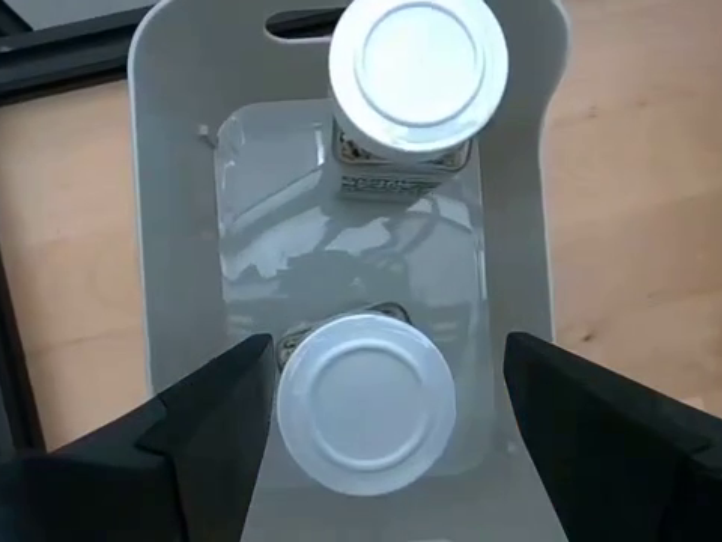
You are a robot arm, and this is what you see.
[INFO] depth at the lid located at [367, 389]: 0.115 m
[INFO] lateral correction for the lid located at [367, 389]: left 0.003 m
